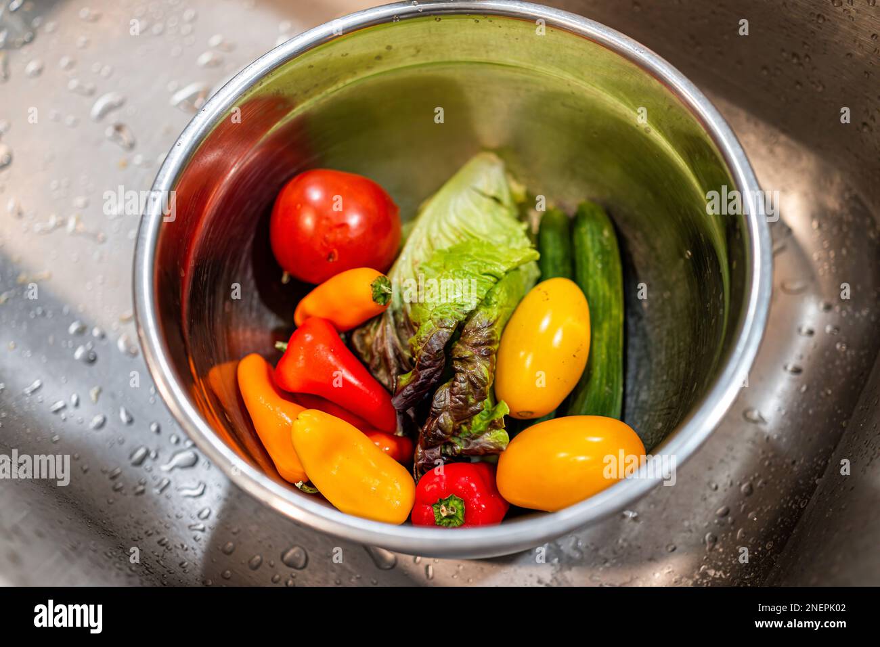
Prompt: Is the green cucumber located at (553, 269) set back farther from the camera than the yellow mini sweet pepper located at (352, 468)?
Response: Yes

Prompt: What's the range from the camera to pixel (580, 160)? Tell me briefly.
Response: Looking through the camera, pixel (580, 160) is about 52.6 cm away.

Prompt: The orange mini sweet pepper located at (271, 415) — depth? Use a full sentence.
Response: The orange mini sweet pepper located at (271, 415) is at a depth of 46.1 cm.

Prompt: Estimate the camera's range to pixel (375, 338). Tell me briefly.
Response: Pixel (375, 338) has a depth from the camera of 49.7 cm.

Prompt: How far do you reckon the yellow mini sweet pepper located at (352, 468) is from pixel (375, 338)? Use a full sentence.
Response: Measured point to point, the yellow mini sweet pepper located at (352, 468) and pixel (375, 338) are 8.1 cm apart.

Prompt: Along the viewing direction, how far away is the yellow oval tomato located at (566, 461)? Use a full sentence.
Response: The yellow oval tomato located at (566, 461) has a depth from the camera of 43.2 cm.

Prompt: Report the depth value at the red tomato located at (334, 225). Use a full sentence.
Response: The red tomato located at (334, 225) sits 48.3 cm from the camera.

Prompt: Quick one: depth of pixel (299, 198)? Tell me briefly.
Response: The camera sees pixel (299, 198) at a depth of 48.9 cm.

